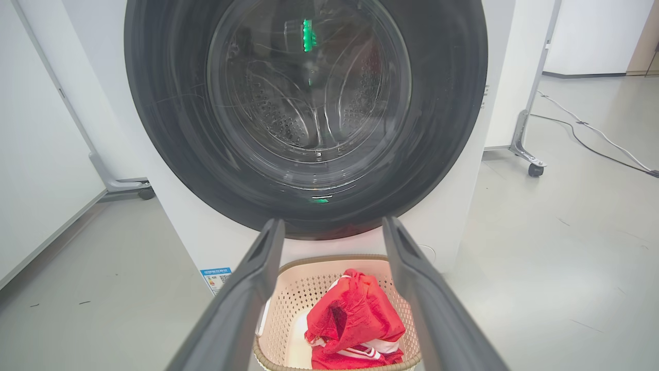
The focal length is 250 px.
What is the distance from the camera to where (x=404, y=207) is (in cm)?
44.5

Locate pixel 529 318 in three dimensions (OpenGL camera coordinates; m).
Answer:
(0.492, -0.299, -0.607)

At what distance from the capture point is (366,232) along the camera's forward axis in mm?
527

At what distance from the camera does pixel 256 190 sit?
44.5cm

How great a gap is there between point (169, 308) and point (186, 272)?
0.101 meters

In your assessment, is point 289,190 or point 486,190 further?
point 486,190

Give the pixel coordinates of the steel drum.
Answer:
[289, 119]

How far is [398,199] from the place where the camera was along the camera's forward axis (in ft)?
1.431

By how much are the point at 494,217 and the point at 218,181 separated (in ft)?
3.220

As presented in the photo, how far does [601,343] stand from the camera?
555mm

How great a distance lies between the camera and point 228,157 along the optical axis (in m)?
0.428

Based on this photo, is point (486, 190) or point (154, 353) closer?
point (154, 353)

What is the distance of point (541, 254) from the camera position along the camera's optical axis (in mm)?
803

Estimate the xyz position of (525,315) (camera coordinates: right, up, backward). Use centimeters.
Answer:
(48.7, -29.4, -61.3)

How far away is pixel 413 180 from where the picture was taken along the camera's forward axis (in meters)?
0.422

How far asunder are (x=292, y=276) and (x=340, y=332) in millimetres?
171

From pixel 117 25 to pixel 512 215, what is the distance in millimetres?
1235

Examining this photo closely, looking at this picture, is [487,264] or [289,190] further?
[487,264]
